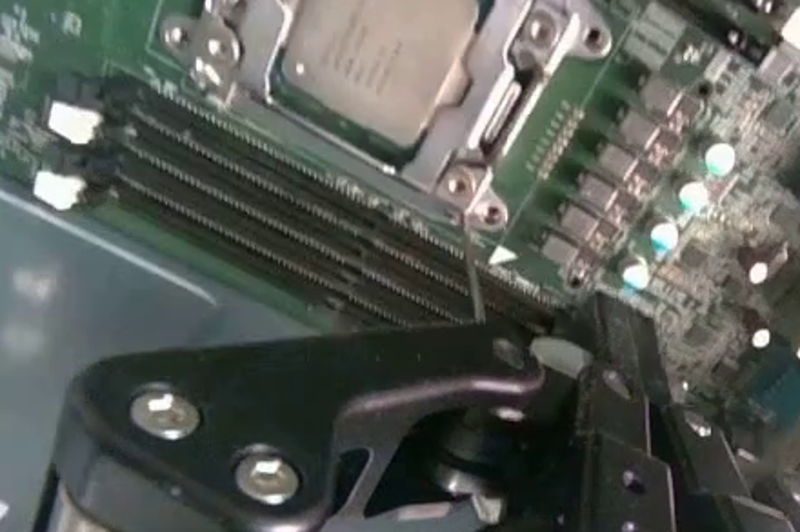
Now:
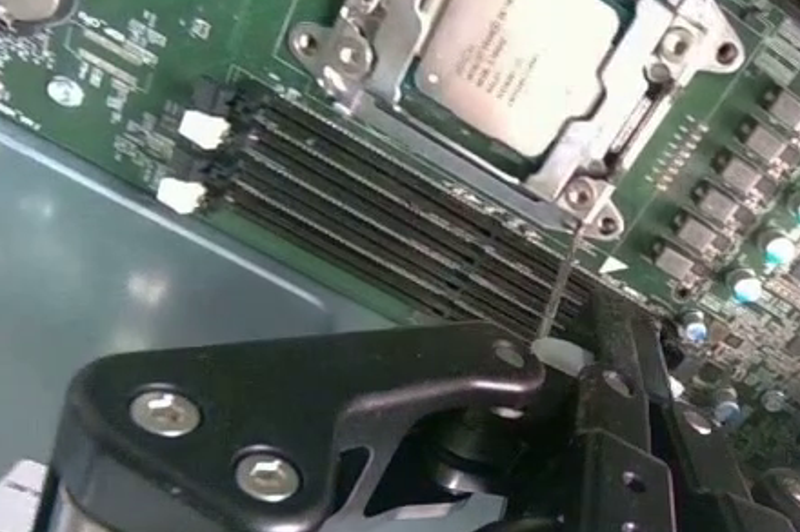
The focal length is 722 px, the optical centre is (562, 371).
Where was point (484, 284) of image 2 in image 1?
[375, 277]
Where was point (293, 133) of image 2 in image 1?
[172, 127]
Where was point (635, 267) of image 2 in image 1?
[524, 257]
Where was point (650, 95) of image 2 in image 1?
[519, 82]
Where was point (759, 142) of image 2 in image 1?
[633, 127]
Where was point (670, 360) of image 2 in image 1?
hidden
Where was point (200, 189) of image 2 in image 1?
[78, 184]
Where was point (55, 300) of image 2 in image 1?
out of view
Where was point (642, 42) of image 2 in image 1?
[504, 28]
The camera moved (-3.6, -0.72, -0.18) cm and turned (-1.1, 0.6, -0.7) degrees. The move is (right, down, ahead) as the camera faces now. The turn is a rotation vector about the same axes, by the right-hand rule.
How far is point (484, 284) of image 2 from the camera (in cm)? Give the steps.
Match in image 1: (375, 277)
Lens distortion: small
Without the rotation = (375, 277) rotated by (1.1, -0.6, 0.7) degrees = (368, 260)
Parallax in x = 368 − 484 = -116 px
Pixels from centre = 368 − 562 = -194 px
Depth = (focal length × move right − pixels from centre × move ahead) / parallax = (722 × (-3.6) − (-194) × (-0.18)) / (-116) = (-2599.2 − 34.92) / (-116) = -2634.12 / (-116) = 22.7 cm
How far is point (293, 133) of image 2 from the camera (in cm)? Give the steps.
Match in image 1: (172, 127)
Lens distortion: small
Without the rotation = (172, 127) rotated by (1.1, -0.6, 0.7) degrees = (163, 105)
Parallax in x = 163 − 293 = -130 px
Pixels from centre = 163 − 562 = -399 px
Depth = (focal length × move right − pixels from centre × move ahead) / parallax = (722 × (-3.6) − (-399) × (-0.18)) / (-130) = (-2599.2 − 71.82) / (-130) = -2671.02 / (-130) = 20.5 cm
